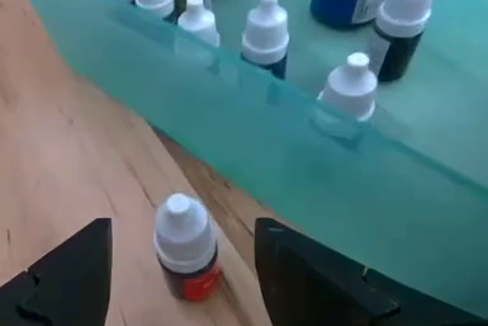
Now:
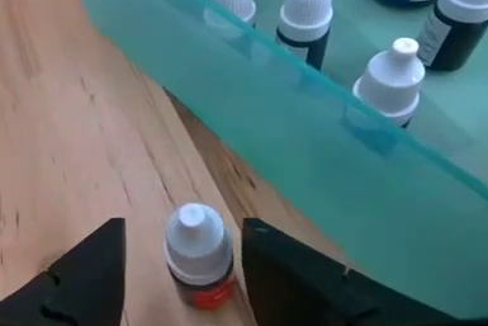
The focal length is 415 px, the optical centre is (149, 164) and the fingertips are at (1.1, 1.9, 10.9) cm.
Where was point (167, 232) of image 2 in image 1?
[156, 224]
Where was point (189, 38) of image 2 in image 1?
[162, 67]
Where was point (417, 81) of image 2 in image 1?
[372, 90]
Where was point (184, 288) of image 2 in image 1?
[174, 279]
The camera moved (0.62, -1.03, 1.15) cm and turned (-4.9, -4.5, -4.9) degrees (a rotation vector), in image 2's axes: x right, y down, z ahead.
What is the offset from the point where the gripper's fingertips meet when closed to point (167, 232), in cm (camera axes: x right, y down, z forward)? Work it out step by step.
Same point in image 1: (156, 224)
Lens distortion: small
Without the rotation = (156, 224) rotated by (4.9, 4.5, 4.9) degrees = (185, 190)
Disparity in y = 190 − 232 = -42 px
Pixels from centre = 190 − 164 = 26 px
Depth = (focal length × move down − pixels from centre × move ahead) ÷ disparity = (415 × (-1.03) − 26 × 1.15) ÷ (-42) = (-427.45 − 29.9) ÷ (-42) = -457.35 ÷ (-42) = 10.9 cm
Right of the camera = (x − centre x) × depth ÷ focal length = (167 − 149) × 10.9 ÷ 415 = 0.5 cm
Down from the camera = (y − centre y) × depth ÷ focal length = (232 − 164) × 10.9 ÷ 415 = 1.8 cm
Offset = (right, down, depth) − fingertips = (0.5, 1.8, 10.9) − (1.1, 1.9, 10.9) = (-0.6, -0.1, 0.0) cm
Between the fingers? yes
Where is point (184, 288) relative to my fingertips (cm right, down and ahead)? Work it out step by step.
Same point in image 1: (174, 279)
Lens distortion: small
Without the rotation = (174, 279) rotated by (4.9, 4.5, 4.9) degrees = (198, 245)
Disparity in y = 245 − 288 = -43 px
Pixels from centre = 245 − 164 = 81 px
Depth = (focal length × move down − pixels from centre × move ahead) ÷ disparity = (415 × (-1.03) − 81 × 1.15) ÷ (-43) = (-427.45 − 93.15) ÷ (-43) = -520.6 ÷ (-43) = 12.1 cm
Right of the camera = (x − centre x) × depth ÷ focal length = (184 − 149) × 12.1 ÷ 415 = 1.0 cm
Down from the camera = (y − centre y) × depth ÷ focal length = (288 − 164) × 12.1 ÷ 415 = 3.6 cm
Offset = (right, down, depth) − fingertips = (1.0, 3.6, 12.1) − (1.1, 1.9, 10.9) = (-0.1, 1.7, 1.2) cm
Between the fingers? no
